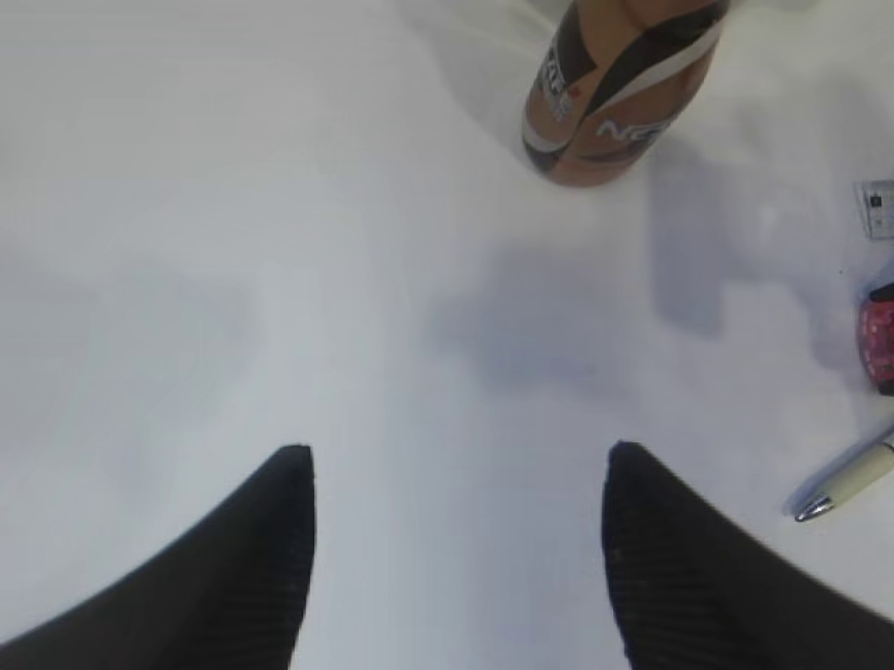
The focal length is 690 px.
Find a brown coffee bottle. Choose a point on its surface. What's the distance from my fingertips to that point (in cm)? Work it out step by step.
Where the fingertips would meet: at (460, 493), depth ≈ 12.0 cm
Brown coffee bottle: at (625, 63), depth ≈ 23.4 cm
Ahead = object depth - fingertip depth = 23.4 - 12.0 = 11.4 cm
Right of the fingertips ≈ 5.8 cm
Down from the fingertips ≈ -11.6 cm
Distance = √(ahead² + right² + down²) = √(11.4² + 5.8² + (-11.6)²) = 17.3 cm
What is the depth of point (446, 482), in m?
0.29
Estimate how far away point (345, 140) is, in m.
0.32
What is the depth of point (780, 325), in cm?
32.5
